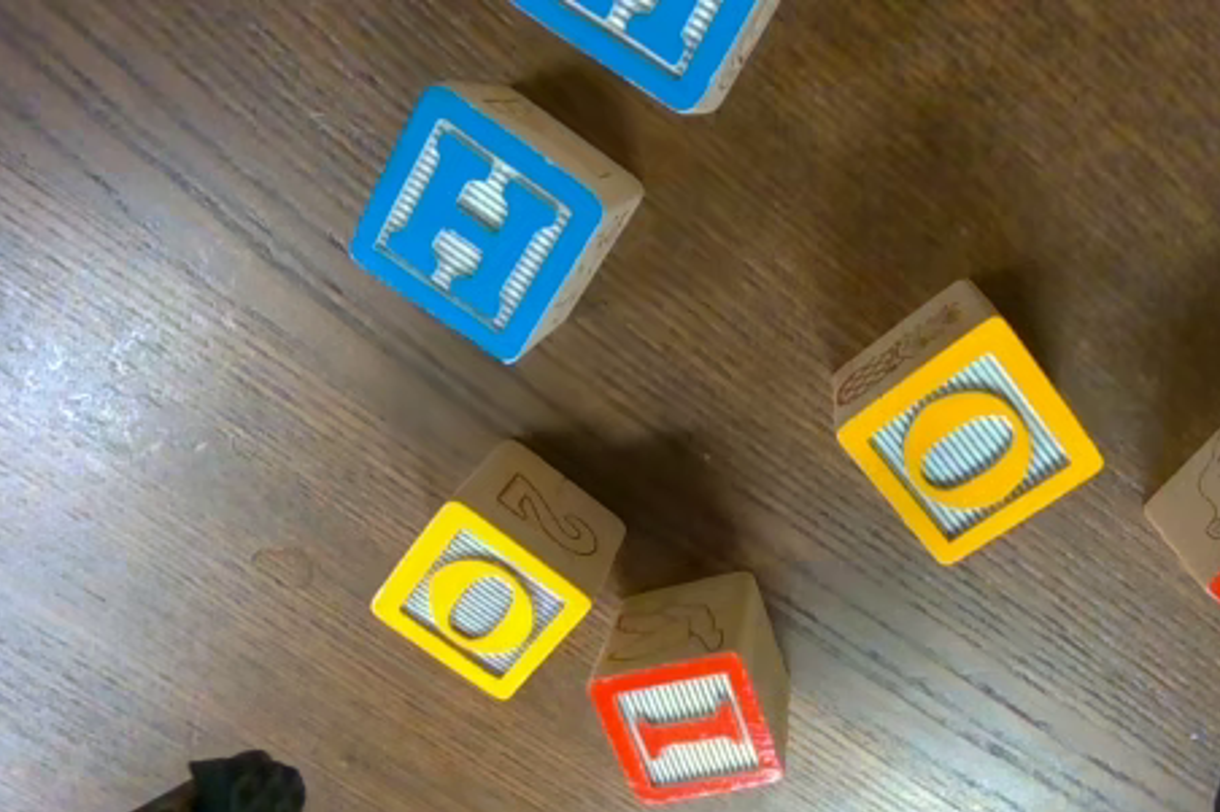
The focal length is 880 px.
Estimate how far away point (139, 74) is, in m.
0.152
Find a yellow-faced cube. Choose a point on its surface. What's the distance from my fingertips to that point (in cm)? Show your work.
Where the fingertips would meet: pixel (724, 797), depth ≈ 9.5 cm
Yellow-faced cube: pixel (962, 435), depth ≈ 13.2 cm
Forward = object depth - fingertip depth = 13.2 - 9.5 = 3.7 cm
Right of the fingertips ≈ 3.5 cm
Down from the fingertips ≈ -4.1 cm
Total distance = sqrt(forward^2 + right^2 + down^2) = sqrt(3.7^2 + 3.5^2 + (-4.1)^2) = 6.5 cm
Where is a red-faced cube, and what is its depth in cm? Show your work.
Location: (692, 683)
Edge pixels: (667, 588), (713, 793)
Apparent span = sqrt((713 - 667)^2 + (793 - 588)^2) = 210 px
True span ≈ 4.0 cm
Distance = focal length * true span / apparent span = 880 * 4.0 / 210 = 16.8 cm
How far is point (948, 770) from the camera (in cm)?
19.5
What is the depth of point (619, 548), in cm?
18.1
